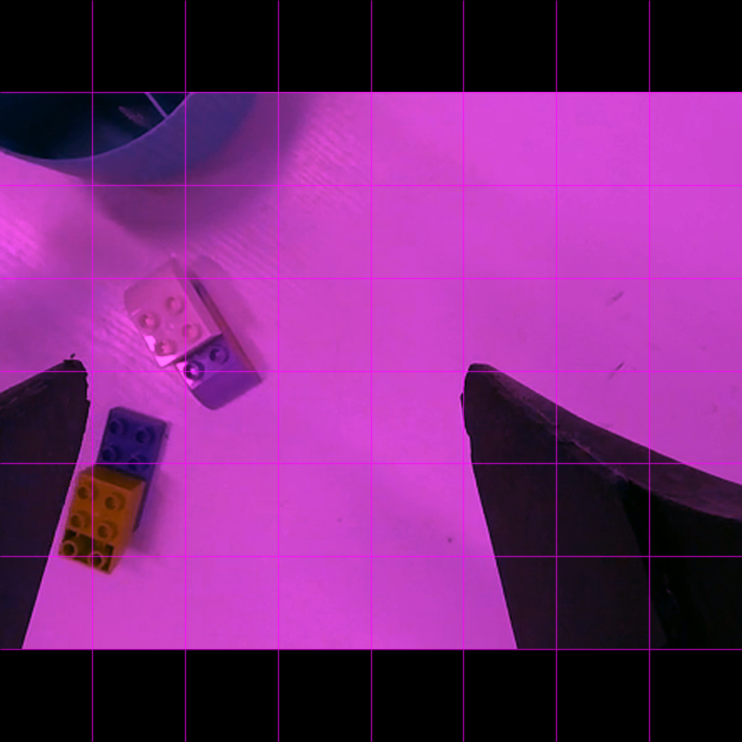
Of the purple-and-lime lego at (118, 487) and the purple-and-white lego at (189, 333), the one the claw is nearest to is the purple-and-white lego.
